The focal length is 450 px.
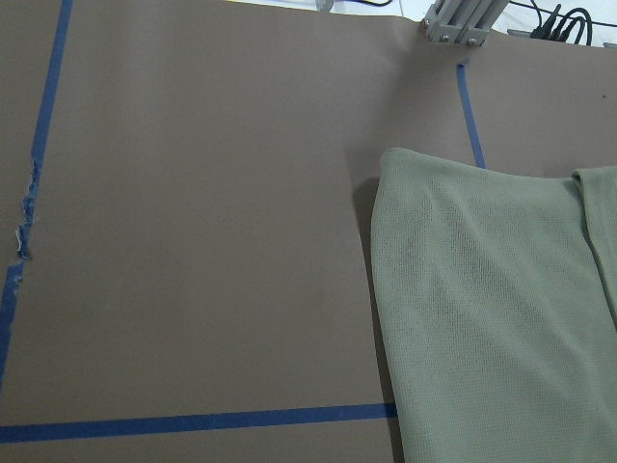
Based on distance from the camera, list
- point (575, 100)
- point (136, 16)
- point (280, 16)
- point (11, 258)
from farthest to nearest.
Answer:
1. point (575, 100)
2. point (280, 16)
3. point (136, 16)
4. point (11, 258)

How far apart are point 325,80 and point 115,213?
0.235 meters

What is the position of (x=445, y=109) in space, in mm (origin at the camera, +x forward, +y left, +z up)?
(463, -141, 129)

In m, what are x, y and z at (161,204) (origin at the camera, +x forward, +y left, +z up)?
(0.360, 0.118, 0.024)

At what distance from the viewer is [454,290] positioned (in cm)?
38.0

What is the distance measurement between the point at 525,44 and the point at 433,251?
0.314 metres

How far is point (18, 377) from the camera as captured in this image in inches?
11.57

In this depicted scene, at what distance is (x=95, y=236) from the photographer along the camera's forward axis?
34.0 cm

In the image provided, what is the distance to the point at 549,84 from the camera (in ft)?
1.679

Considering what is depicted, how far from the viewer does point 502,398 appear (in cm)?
35.2

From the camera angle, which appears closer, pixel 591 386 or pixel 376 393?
pixel 376 393

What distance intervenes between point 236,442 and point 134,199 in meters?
0.199

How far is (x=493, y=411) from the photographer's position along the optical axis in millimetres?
346

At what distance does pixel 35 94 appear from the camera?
0.376 m

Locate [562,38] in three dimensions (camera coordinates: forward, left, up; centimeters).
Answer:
(63.7, -36.2, 28.0)

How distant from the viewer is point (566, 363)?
0.375 metres

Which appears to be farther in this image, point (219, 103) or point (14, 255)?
point (219, 103)

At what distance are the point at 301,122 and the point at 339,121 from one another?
0.125 feet

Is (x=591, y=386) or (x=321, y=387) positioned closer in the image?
(x=321, y=387)

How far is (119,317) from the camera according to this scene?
1.052 feet

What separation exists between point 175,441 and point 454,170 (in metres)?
0.327

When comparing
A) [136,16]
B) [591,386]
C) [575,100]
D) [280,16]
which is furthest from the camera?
[575,100]

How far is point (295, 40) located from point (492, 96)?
21.9 centimetres
